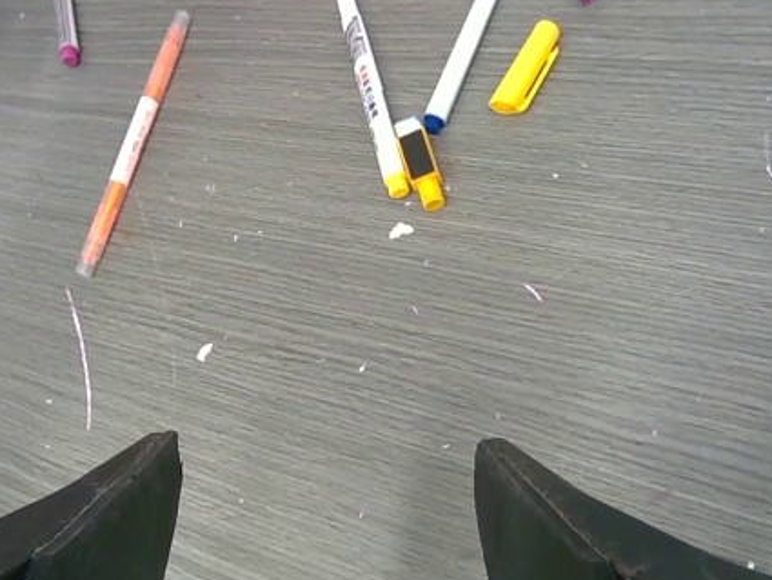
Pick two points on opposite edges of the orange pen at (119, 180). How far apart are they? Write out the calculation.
Real span ≈ 15.4 cm
Endpoints: (83, 275), (185, 11)
Span in the image = √((185 - 83)² + (275 - 11)²) = 283 px
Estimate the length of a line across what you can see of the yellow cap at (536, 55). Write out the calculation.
Real span ≈ 4.3 cm
Endpoints: (503, 114), (555, 24)
Span in the image = √((555 - 503)² + (114 - 24)²) = 104 px
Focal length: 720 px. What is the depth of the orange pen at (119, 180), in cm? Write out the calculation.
Depth = focal length · real span / span in the image = 720 · 15.4 / 283 = 39.2 cm
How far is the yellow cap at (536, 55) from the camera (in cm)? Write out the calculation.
Depth = focal length · real span / span in the image = 720 · 4.3 / 104 = 29.8 cm
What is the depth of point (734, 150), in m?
0.268
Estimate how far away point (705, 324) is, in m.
0.258
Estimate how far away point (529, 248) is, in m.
0.289
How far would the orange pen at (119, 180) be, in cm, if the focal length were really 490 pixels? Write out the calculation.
Depth = focal length · real span / span in the image = 490 · 15.4 / 283 = 26.7 cm
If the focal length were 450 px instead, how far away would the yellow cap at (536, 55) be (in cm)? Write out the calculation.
Depth = focal length · real span / span in the image = 450 · 4.3 / 104 = 18.6 cm
